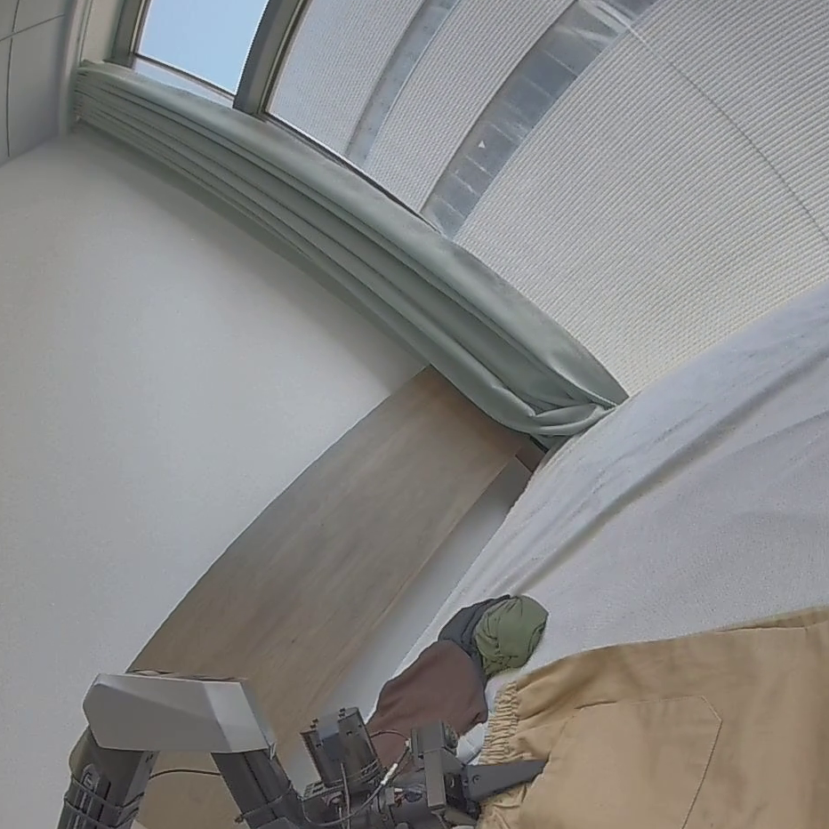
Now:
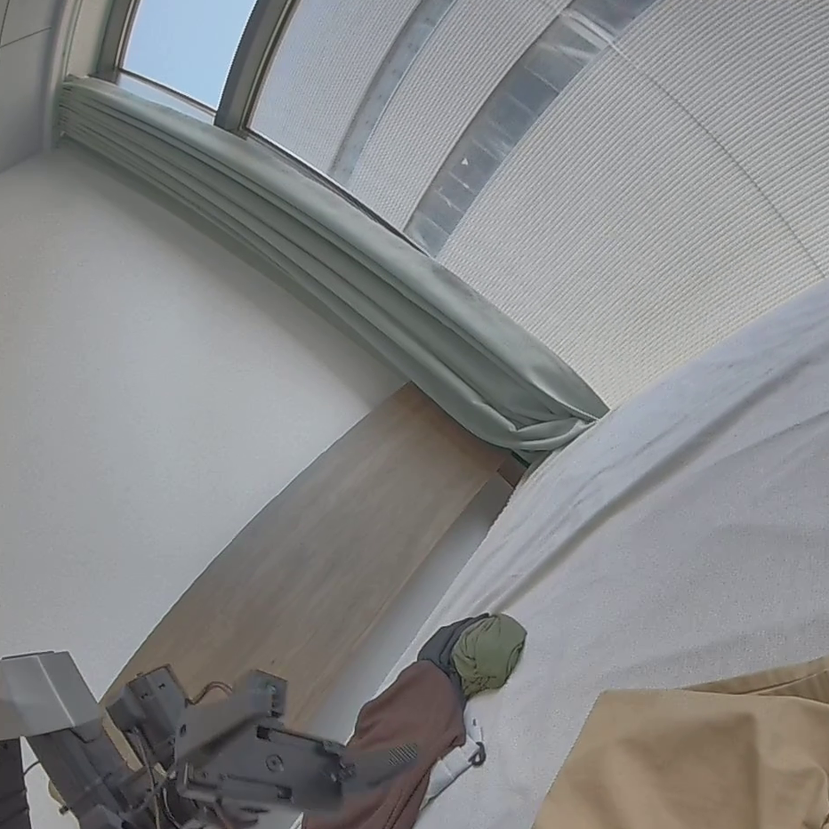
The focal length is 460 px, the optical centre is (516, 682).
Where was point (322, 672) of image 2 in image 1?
[341, 652]
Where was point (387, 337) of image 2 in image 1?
[407, 321]
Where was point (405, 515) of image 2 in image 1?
[424, 498]
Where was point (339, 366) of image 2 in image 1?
[358, 350]
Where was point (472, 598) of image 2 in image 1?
[492, 580]
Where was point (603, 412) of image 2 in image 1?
[622, 398]
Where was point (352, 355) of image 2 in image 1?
[372, 338]
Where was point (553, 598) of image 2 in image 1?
[573, 580]
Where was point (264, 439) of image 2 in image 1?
[284, 422]
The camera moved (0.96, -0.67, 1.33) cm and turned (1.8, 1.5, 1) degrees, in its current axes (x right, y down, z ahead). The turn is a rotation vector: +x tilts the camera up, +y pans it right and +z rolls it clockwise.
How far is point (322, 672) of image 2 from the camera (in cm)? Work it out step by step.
In image 1: (341, 652)
Lens distortion: too large to triangulate
Estimated depth ≈ 100.8 cm
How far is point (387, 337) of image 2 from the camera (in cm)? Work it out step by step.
In image 1: (407, 321)
Lens distortion: too large to triangulate
Estimated depth ≈ 111.1 cm
